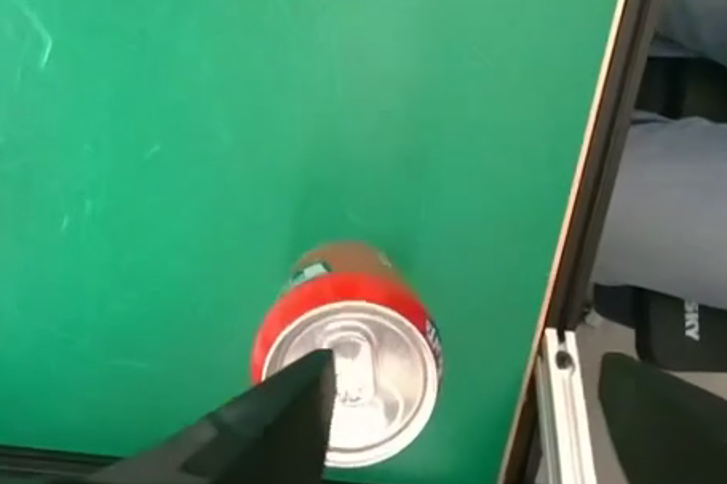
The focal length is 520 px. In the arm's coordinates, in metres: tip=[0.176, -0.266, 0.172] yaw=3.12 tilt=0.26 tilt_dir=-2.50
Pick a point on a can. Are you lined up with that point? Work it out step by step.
Can: pixel (347, 309)
Where the gripper would land: (416, 309)
Error right in the image: about -0.022 m
Error up in the image: about 0.003 m
Image right, in the arm's axes = (cos(yaw), sin(yaw)) = (cos(3.12), sin(3.12)) = (-1.000, 0.022)
Image up, in the arm's axes = (-sin(yaw), cos(yaw)) = (-0.022, -1.000)
Move = error right * image right + error up * image up = -0.022 * (-1.000, 0.022) + 0.003 * (-0.022, -1.000) = (0.022, -0.003) m
Target = tip + move = (0.176, -0.266) + (0.022, -0.003) = (0.198, -0.269) m
Length of the move = sqrt(0.022^2 + (-0.003)^2) = 0.022 m
Lined up (within 0.02 m)? 0.022 >= 0.02, so no
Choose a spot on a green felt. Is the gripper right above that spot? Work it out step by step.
Green felt: pixel (163, 134)
Where the gripper would land: (416, 309)
Error right in the image: about -0.100 m
Error up in the image: about 0.064 m
Image right, in the arm's axes = (cos(yaw), sin(yaw)) = (cos(3.12), sin(3.12)) = (-1.000, 0.022)
Image up, in the arm's axes = (-sin(yaw), cos(yaw)) = (-0.022, -1.000)
Move = error right * image right + error up * image up = -0.100 * (-1.000, 0.022) + 0.064 * (-0.022, -1.000) = (0.099, -0.066) m
Target = tip + move = (0.176, -0.266) + (0.099, -0.066) = (0.275, -0.332) m
Length of the move = sqrt(0.099^2 + (-0.066)^2) = 0.119 m
Lined up (within 0.02 m)? 0.119 >= 0.02, so no
